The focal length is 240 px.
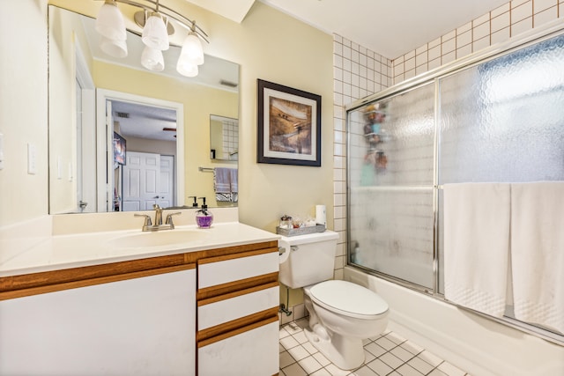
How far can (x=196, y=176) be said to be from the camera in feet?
4.65

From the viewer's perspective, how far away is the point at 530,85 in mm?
1147

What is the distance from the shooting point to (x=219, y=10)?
1434 millimetres

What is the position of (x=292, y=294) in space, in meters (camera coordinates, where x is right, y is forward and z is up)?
(0.08, 1.77, -0.80)

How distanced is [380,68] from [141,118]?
2182mm

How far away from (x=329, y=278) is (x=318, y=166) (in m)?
0.84

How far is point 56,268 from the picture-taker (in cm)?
69

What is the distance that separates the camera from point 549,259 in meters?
1.03

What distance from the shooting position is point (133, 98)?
1264 millimetres

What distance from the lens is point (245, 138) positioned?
5.15 ft

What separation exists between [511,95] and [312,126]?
1.13 meters

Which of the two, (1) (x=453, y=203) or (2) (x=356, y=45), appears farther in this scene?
(2) (x=356, y=45)

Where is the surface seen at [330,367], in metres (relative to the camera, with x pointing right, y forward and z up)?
(0.28, 1.35, -1.02)

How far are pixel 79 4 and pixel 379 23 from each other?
1.93 metres

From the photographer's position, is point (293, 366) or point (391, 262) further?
point (391, 262)

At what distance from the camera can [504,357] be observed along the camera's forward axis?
1.17 m

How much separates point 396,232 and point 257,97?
138cm

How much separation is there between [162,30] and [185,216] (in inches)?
38.1

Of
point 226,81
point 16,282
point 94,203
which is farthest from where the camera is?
point 226,81

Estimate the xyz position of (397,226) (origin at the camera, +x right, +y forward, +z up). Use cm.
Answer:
(84, 173, -28)

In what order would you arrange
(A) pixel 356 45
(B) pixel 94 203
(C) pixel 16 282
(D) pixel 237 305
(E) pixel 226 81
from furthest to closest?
(A) pixel 356 45
(E) pixel 226 81
(B) pixel 94 203
(D) pixel 237 305
(C) pixel 16 282

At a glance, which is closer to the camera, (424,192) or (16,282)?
(16,282)

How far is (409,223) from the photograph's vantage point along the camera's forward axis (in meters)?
1.65
